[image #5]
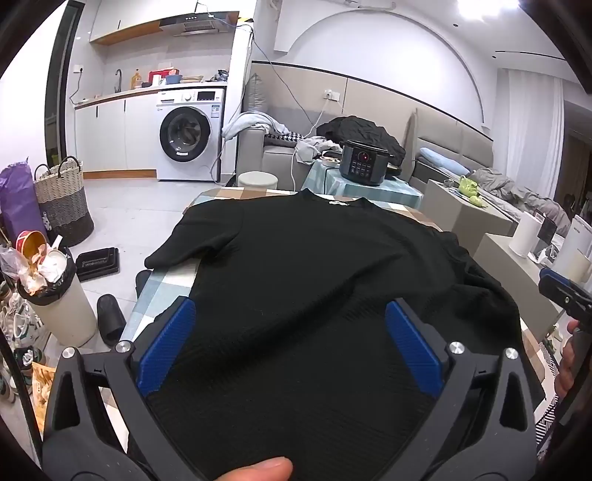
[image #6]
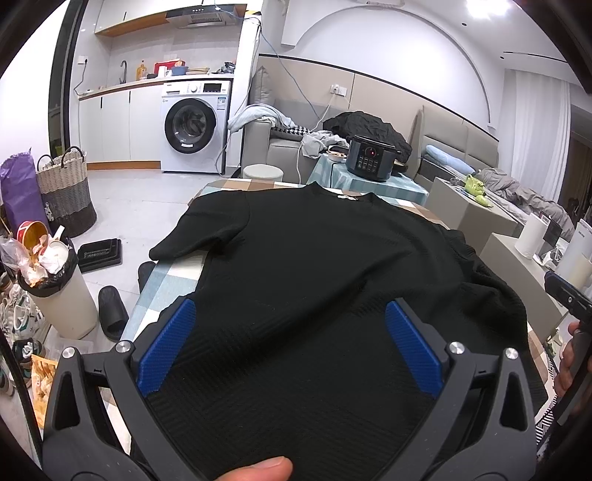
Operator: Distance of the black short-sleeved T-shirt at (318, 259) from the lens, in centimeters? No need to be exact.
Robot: 39
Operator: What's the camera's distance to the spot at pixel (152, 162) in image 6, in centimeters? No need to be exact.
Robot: 206
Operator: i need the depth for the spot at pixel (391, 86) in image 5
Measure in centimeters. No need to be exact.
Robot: 252
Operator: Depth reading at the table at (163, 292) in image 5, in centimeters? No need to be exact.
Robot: 32
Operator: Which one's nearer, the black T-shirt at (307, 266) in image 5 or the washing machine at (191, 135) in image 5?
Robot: black T-shirt
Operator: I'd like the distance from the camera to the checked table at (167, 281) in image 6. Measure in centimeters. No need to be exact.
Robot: 31
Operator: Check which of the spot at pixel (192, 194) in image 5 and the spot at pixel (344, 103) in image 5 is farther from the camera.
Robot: spot at pixel (344, 103) in image 5
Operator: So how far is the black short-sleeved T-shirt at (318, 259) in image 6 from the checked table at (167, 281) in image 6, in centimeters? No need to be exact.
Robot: 26
